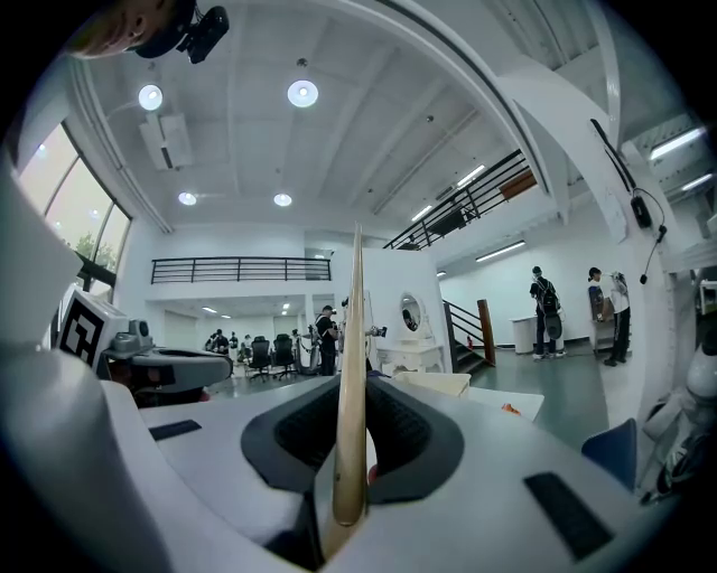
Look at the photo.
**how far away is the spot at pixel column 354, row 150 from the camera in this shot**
419.6 centimeters, roughly.

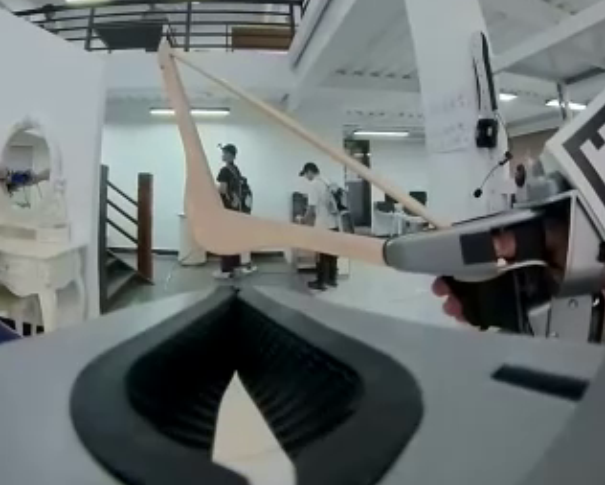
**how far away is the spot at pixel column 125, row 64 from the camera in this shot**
266.6 centimeters, roughly.

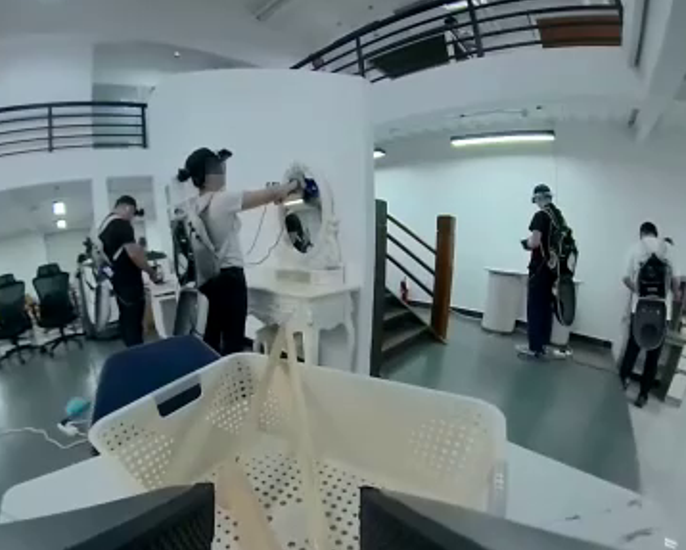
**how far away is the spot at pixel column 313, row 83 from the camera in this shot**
191.6 centimeters, roughly.

